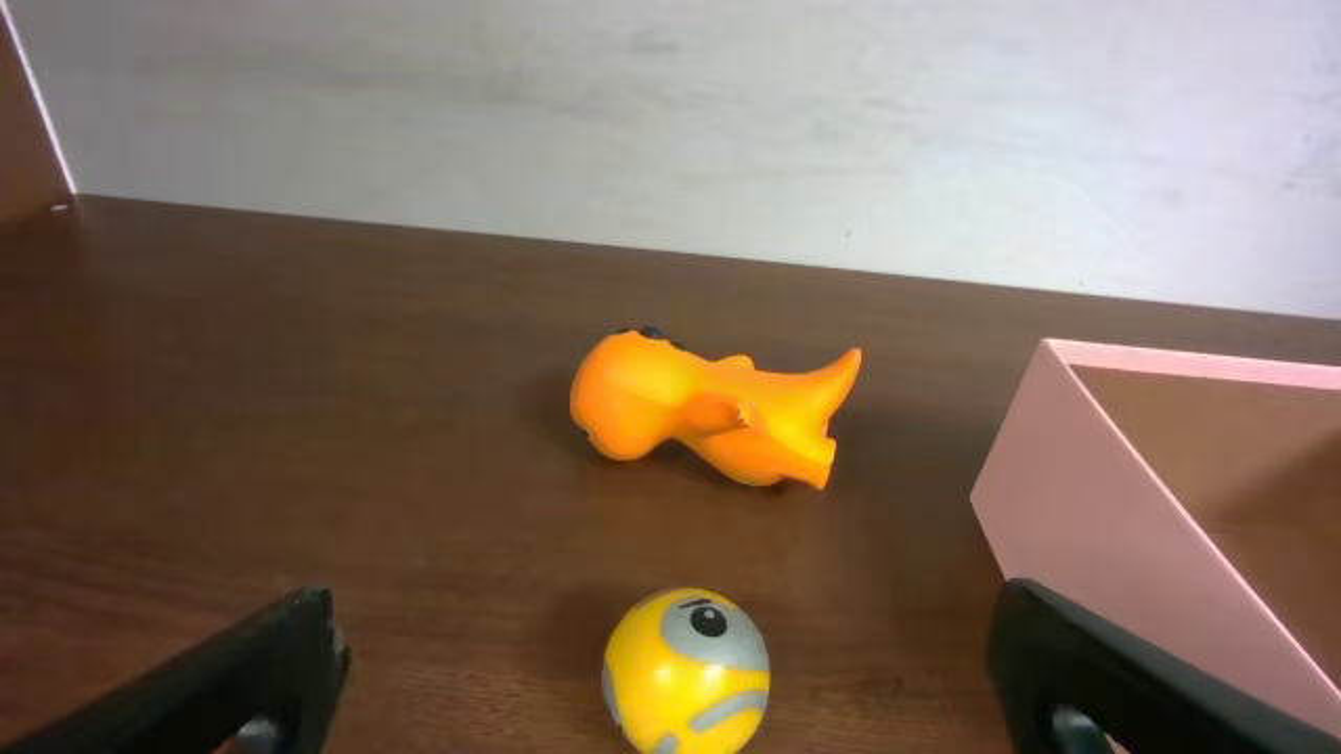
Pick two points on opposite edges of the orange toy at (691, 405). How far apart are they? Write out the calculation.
Actual span ≈ 12.9 cm
Edge pixels: (573, 393), (829, 419)
Span in pixels = √((829 − 573)² + (419 − 393)²) = 257 px
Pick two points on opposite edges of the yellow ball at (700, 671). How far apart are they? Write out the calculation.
Actual span ≈ 5.5 cm
Edge pixels: (604, 671), (767, 671)
Span in pixels = 767 − 604 = 163 px
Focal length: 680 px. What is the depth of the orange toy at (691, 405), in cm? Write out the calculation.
Distance from the camera = focal length × actual span / span in pixels = 680 × 12.9 / 257 = 34.1 cm
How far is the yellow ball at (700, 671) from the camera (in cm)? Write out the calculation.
Distance from the camera = focal length × actual span / span in pixels = 680 × 5.5 / 163 = 22.9 cm
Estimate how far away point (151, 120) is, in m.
0.58
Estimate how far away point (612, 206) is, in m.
0.60
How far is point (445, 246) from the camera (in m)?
0.58
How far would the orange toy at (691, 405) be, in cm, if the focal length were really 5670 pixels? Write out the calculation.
Distance from the camera = focal length × actual span / span in pixels = 5670 × 12.9 / 257 = 284.6 cm
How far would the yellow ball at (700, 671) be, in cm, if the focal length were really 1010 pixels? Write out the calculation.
Distance from the camera = focal length × actual span / span in pixels = 1010 × 5.5 / 163 = 34.1 cm
